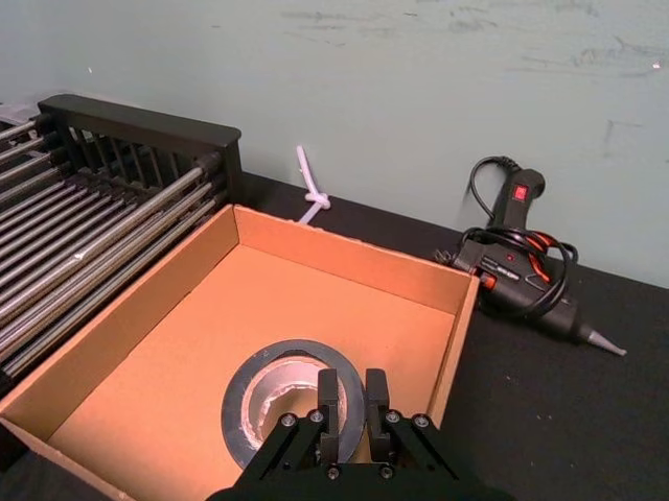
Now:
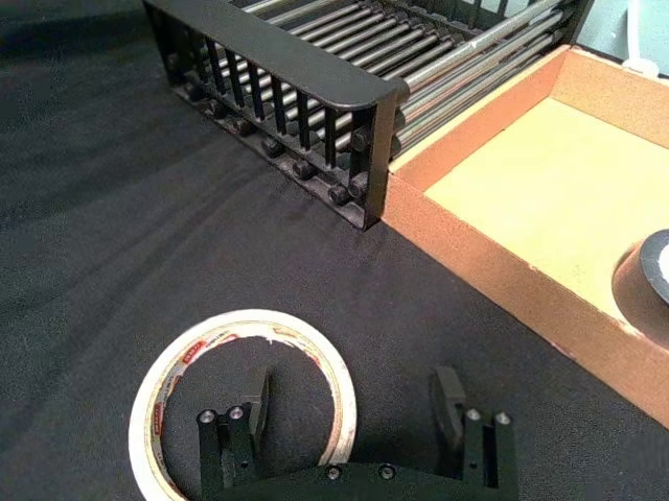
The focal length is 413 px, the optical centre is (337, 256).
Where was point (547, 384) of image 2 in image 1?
out of view
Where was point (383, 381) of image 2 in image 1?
out of view
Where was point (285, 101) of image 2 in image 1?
out of view
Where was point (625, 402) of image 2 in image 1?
out of view
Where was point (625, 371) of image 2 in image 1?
out of view
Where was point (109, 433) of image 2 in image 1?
out of view
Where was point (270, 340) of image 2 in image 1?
out of view
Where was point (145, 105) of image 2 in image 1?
out of view
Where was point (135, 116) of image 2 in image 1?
out of view
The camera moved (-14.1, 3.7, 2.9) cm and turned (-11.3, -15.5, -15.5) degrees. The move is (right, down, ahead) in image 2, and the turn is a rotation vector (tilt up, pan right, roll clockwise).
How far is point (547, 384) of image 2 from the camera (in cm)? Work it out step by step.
In image 1: out of view, so can't triangulate
Depth ≈ 18.2 cm
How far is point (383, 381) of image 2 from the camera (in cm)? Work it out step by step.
In image 1: out of view, so can't triangulate
Depth ≈ 18.5 cm
